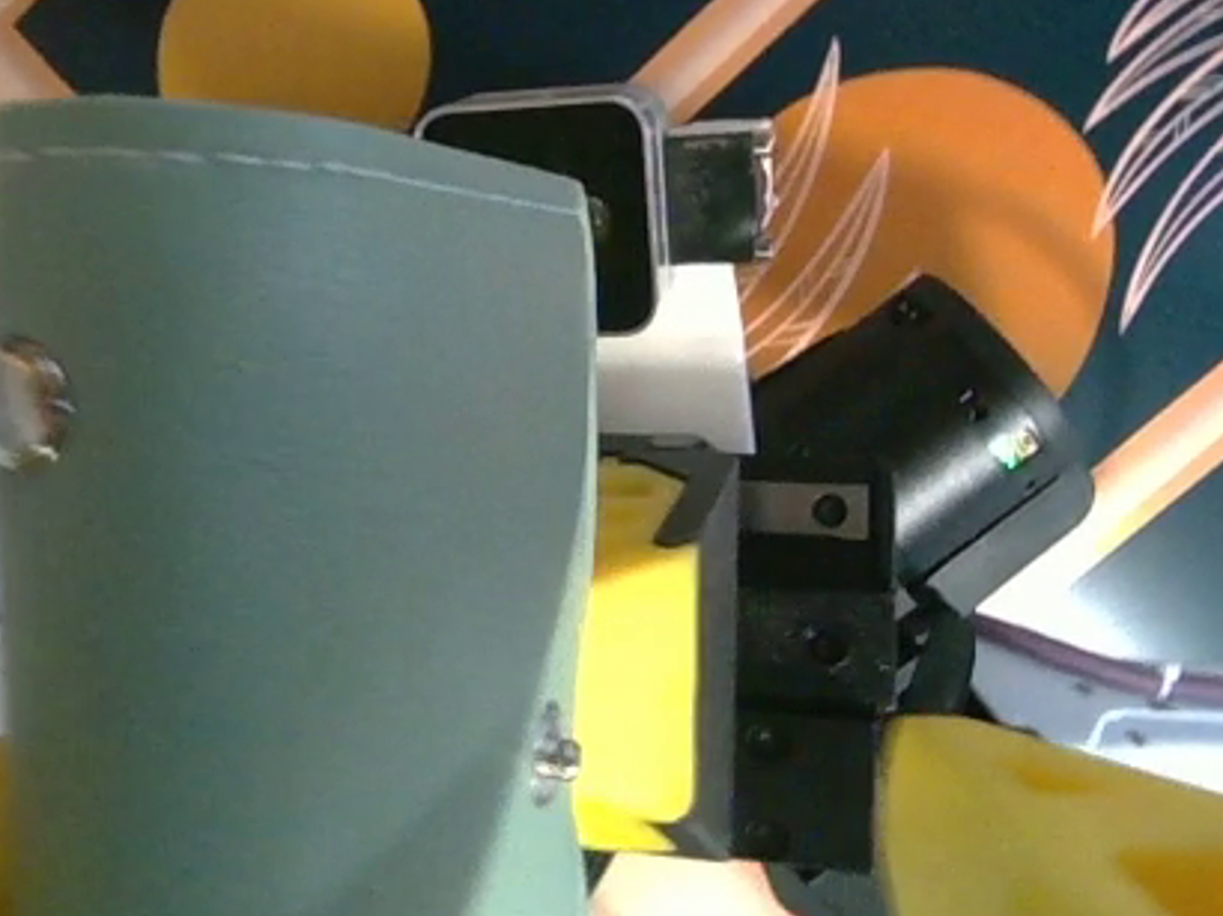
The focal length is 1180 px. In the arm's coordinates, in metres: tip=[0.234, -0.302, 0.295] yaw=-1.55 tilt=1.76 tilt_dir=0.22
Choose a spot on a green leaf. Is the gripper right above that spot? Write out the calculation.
Green leaf: at (293, 577)
Spot straight below the gripper: below the picture
Offset right in the picture ≈ -0.027 m
Offset up in the picture ≈ -0.024 m, ignoring height (the point only appears above the landing spot because of the viewpoint)
Picture right, in the arm's axes = (cos(yaw), sin(yaw)) = (cos(-1.55), sin(-1.55)) = (0.021, -1.000)
Picture up, in the arm's axes = (-sin(yaw), cos(yaw)) = (1.000, 0.021)
Move = offset right · picture right + offset up · picture up = -0.027 · (0.021, -1.000) + (-0.024) · (1.000, 0.021) = (-0.025, 0.026) m
New position = tip + move = (0.234, -0.302) + (-0.025, 0.026) = (0.209, -0.276) m
Distance to move = √((-0.025)² + 0.026²) = 0.036 m
Lined up (within 0.02 m)? 0.036 ≥ 0.02, so no
